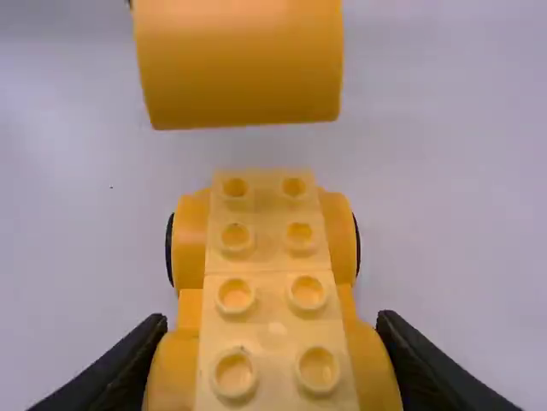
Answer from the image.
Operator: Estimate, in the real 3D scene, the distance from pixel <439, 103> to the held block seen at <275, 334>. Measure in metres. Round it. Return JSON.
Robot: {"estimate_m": 0.19}
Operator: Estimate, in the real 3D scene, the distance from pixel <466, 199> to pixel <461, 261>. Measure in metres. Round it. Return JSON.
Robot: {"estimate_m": 0.04}
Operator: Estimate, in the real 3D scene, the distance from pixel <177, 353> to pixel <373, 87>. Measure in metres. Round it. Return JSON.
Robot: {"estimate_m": 0.20}
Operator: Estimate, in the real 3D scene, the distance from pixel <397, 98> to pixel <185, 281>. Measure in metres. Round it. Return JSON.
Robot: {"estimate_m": 0.17}
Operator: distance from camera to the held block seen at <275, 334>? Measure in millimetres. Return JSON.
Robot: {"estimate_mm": 71}
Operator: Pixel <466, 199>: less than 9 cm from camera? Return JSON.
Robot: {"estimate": false}
